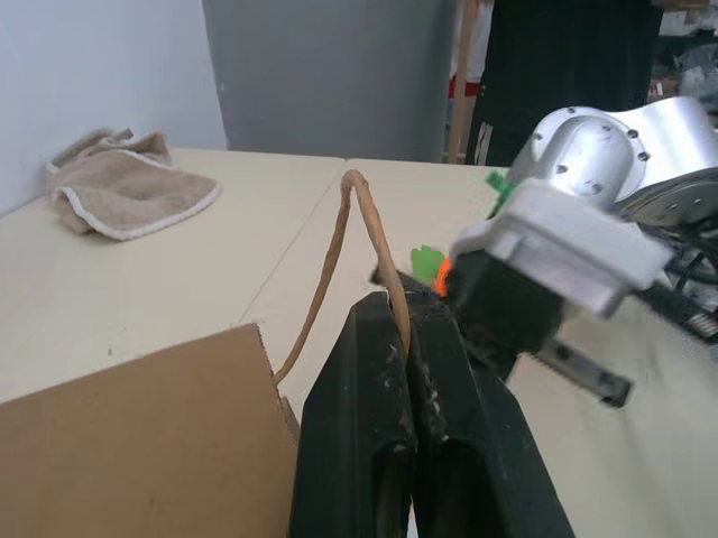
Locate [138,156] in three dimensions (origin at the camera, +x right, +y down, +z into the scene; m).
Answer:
(-0.300, -0.159, 0.599)

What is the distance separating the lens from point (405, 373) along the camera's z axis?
0.06 m

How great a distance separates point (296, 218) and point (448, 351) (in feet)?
1.57

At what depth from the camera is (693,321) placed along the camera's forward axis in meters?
0.17

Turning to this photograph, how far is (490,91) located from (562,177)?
80.9cm

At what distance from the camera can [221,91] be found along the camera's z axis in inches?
37.90

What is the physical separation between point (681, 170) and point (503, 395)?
206 millimetres

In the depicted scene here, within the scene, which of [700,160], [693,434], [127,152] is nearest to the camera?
[700,160]

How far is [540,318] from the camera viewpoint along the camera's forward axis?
15.6cm

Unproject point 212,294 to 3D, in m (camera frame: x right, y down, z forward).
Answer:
(-0.137, 0.021, 0.413)

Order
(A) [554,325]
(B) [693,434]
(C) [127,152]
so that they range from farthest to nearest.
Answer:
1. (C) [127,152]
2. (B) [693,434]
3. (A) [554,325]

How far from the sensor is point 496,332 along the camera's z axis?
0.16 meters

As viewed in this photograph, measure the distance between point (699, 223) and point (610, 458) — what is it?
0.15m

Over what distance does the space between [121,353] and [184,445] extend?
282mm

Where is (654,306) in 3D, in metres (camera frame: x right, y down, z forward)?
(0.115, 0.013, 0.171)

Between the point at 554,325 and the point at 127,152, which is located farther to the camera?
the point at 127,152

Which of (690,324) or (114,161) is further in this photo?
(114,161)

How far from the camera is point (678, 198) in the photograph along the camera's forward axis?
226mm

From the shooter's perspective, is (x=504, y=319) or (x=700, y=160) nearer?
(x=504, y=319)

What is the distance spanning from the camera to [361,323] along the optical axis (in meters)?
0.07

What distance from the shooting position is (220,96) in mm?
968

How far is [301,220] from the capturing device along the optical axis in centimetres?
52.6

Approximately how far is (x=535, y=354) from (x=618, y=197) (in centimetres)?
9.7
